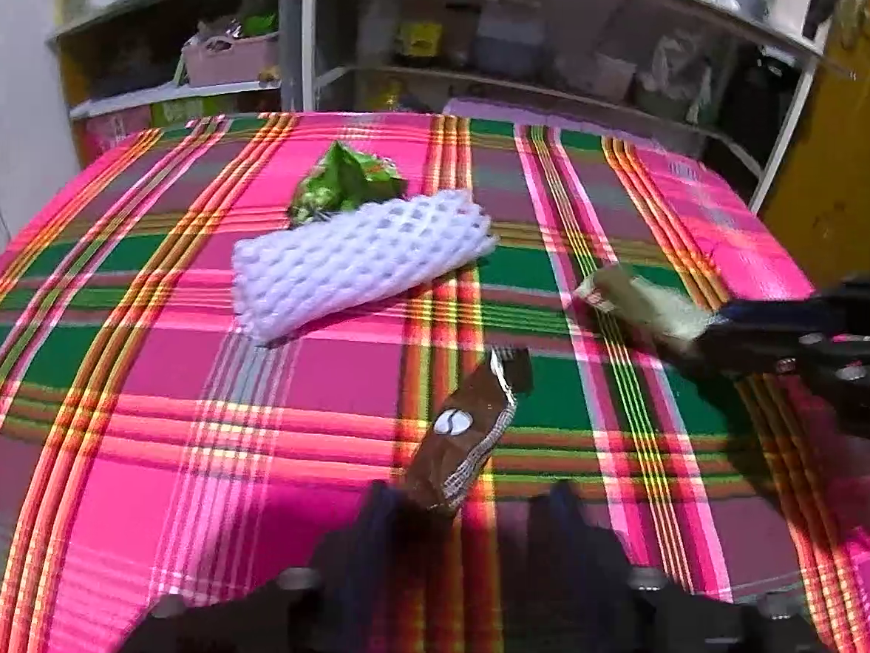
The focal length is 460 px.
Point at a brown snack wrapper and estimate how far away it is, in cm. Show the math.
Position in the image: (469, 437)
Edges: (439, 411), (496, 445)
Size in pixels = sqrt((496 - 439)^2 + (445 - 411)^2) = 66 px
True size: about 1.9 cm
Depth = focal length * true size / size in pixels = 460 * 1.9 / 66 = 13.2 cm
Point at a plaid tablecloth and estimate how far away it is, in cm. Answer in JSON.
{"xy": [110, 448], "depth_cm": 12.1}
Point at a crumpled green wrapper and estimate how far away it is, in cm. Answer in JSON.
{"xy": [343, 182], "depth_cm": 19.7}
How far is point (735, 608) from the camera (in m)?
0.070
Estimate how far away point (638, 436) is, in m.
0.156
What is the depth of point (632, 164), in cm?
32.9
